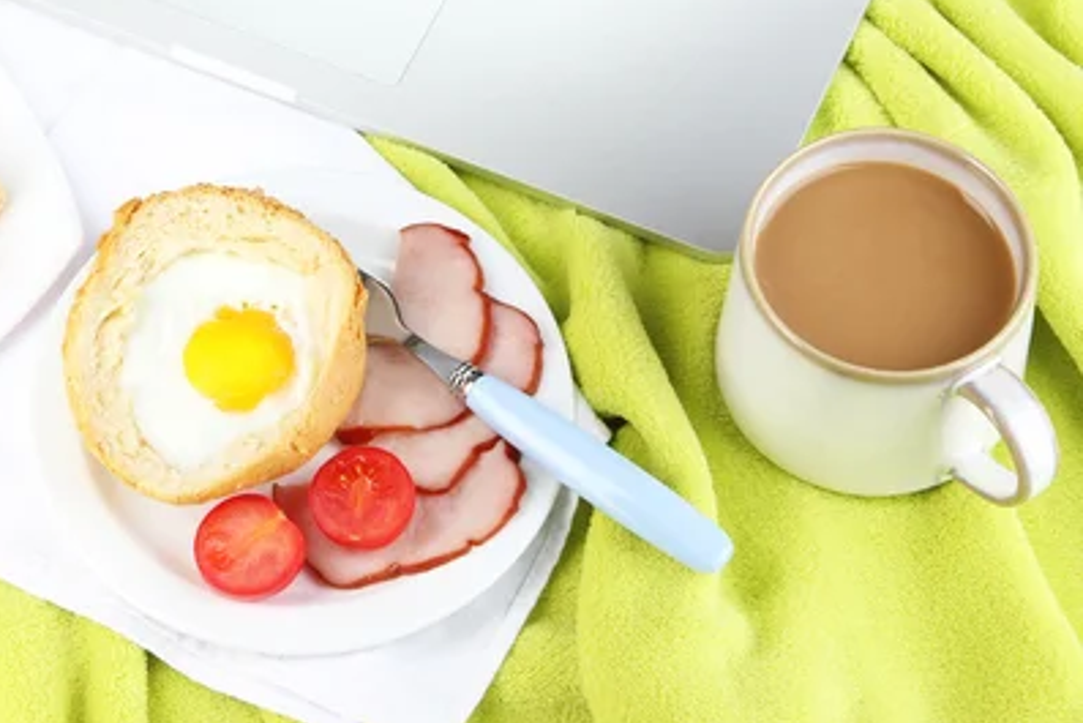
<question>how far between the round white plate @ (170, 533) and the white mug @ (874, 402)
I need it in inches. Leave out the unit.</question>
<answer>9.0</answer>
<question>What's the camera depth reading for the white mug, in inches? Leave out the unit.</question>
<answer>37.5</answer>
<question>I'd like the distance from the camera to the surface at (135, 579). I need it in inches. Leave out the unit.</question>
<answer>39.1</answer>
<question>What's the straight distance from the fork @ (563, 448) over to the surface at (500, 421), in inches? Leave out the unit.</question>
<answer>0.9</answer>
<question>Give me the depth of the round white plate @ (170, 533). I need it in inches. Leave out the unit.</question>
<answer>39.9</answer>
